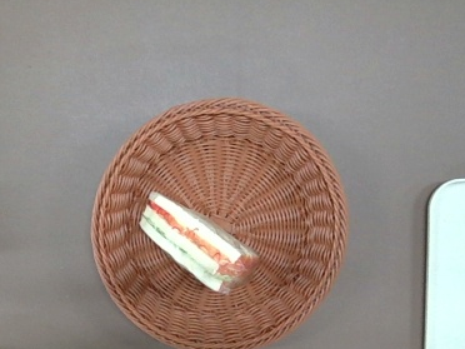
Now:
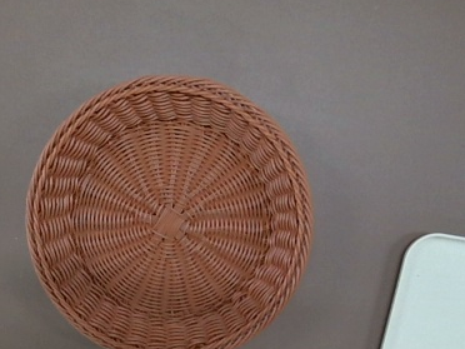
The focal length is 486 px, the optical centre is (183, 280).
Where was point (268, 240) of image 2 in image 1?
[306, 222]
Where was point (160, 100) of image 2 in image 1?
[187, 125]
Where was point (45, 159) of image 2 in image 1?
[101, 199]
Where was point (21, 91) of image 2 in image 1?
[60, 146]
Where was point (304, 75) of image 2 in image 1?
[304, 71]
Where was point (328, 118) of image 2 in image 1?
[333, 102]
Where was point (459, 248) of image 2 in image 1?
out of view
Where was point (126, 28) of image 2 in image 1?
[139, 68]
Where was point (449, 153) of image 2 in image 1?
[447, 106]
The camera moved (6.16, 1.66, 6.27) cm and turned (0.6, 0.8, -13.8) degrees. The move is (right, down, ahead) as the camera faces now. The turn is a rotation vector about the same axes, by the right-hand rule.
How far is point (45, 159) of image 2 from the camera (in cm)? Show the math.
In image 1: (101, 199)
Lens distortion: small
Without the rotation = (101, 199) rotated by (-0.6, -0.8, 13.8) degrees = (115, 186)
Disparity in x = 115 - 45 = 70 px
Pixels from centre = 115 - 183 = -68 px
Depth = (focal length * move right - pixels from centre * move ahead) / disparity = (486 * 6.16 - (-68) * 6.27) / 70 = (2993.76 - (-426.36)) / 70 = 3420.12 / 70 = 48.9 cm
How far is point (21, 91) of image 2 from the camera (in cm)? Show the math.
In image 1: (60, 146)
Lens distortion: small
Without the rotation = (60, 146) rotated by (-0.6, -0.8, 13.8) degrees = (88, 125)
Disparity in x = 88 - 21 = 67 px
Pixels from centre = 88 - 183 = -95 px
Depth = (focal length * move right - pixels from centre * move ahead) / disparity = (486 * 6.16 - (-95) * 6.27) / 67 = (2993.76 - (-595.65)) / 67 = 3589.41 / 67 = 53.6 cm
